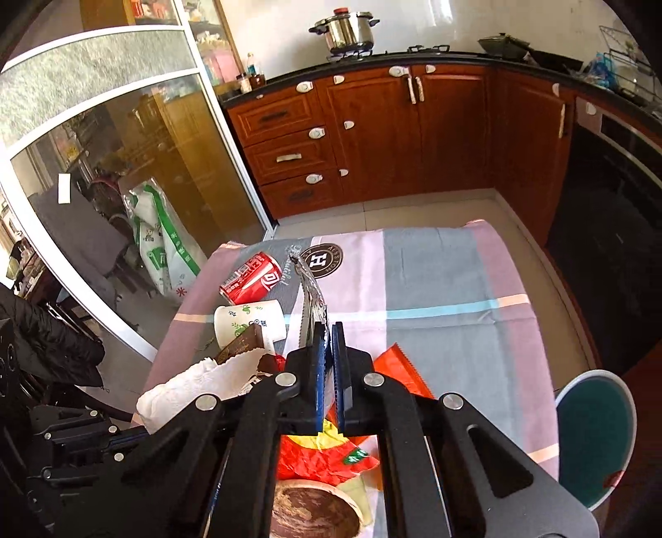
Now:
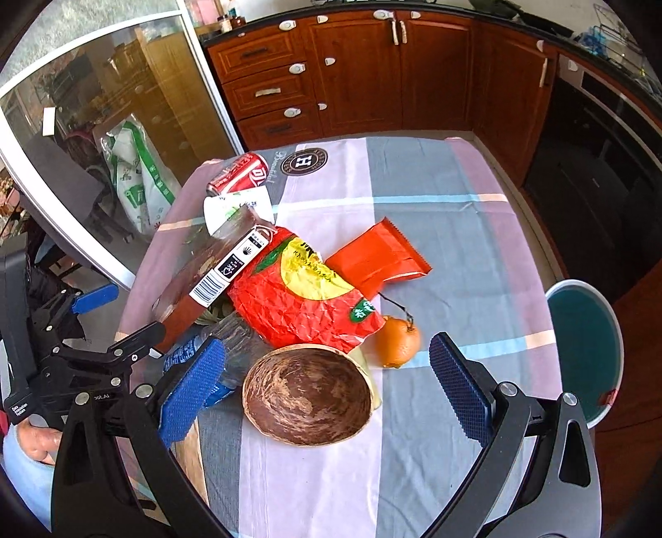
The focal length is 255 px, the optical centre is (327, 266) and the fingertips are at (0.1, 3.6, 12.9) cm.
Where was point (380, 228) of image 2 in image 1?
[390, 356]
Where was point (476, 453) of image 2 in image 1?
out of view
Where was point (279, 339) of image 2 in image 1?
[280, 473]
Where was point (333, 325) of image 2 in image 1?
[328, 467]
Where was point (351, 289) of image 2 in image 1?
[345, 441]
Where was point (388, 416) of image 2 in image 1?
[379, 530]
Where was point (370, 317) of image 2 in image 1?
[363, 460]
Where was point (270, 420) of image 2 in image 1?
[273, 523]
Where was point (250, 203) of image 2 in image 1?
[259, 322]
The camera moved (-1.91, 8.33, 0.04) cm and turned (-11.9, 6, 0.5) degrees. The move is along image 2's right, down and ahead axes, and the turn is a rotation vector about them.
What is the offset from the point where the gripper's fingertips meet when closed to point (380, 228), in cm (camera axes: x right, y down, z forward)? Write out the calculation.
Match in image 1: (390, 356)
Lens distortion: too large to triangulate
Estimated depth ≈ 27.2 cm
Right of the camera ≈ 5.8 cm
Down from the camera ≈ -4.2 cm
From the fingertips = (right, down, depth) − fingertips = (5.8, -4.2, 27.2) − (0.1, 3.6, 12.9) = (5.7, -7.8, 14.3) cm
Between the fingers? no
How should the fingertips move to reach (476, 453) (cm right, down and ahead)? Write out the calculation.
Match in image 1: out of view, so can't triangulate
Estimated depth ≈ 15.2 cm
Right of the camera ≈ 13.4 cm
Down from the camera ≈ 16.8 cm
From the fingertips = (right, down, depth) − fingertips = (13.4, 16.8, 15.2) − (0.1, 3.6, 12.9) = (13.3, 13.2, 2.3) cm
Between the fingers? no
